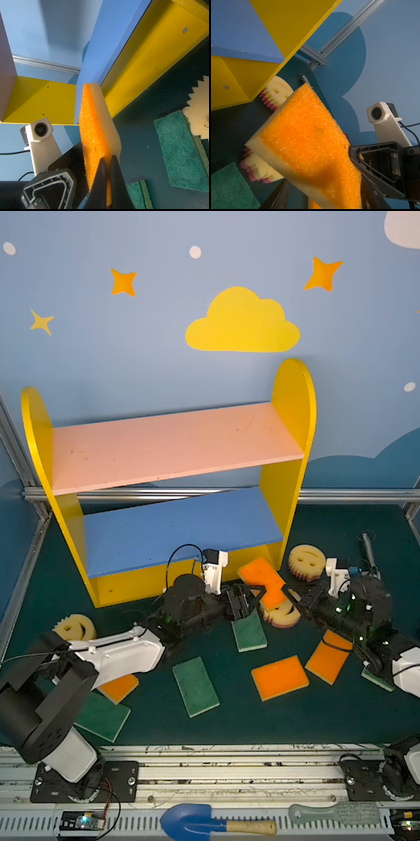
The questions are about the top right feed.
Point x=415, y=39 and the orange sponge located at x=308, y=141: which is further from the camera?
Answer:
point x=415, y=39
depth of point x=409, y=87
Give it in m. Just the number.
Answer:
0.512
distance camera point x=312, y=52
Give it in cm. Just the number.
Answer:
61.2
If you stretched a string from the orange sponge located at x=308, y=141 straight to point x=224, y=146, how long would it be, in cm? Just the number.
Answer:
19.1
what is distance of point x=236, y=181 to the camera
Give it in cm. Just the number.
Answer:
18.0
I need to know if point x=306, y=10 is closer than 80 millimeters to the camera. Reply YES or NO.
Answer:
NO
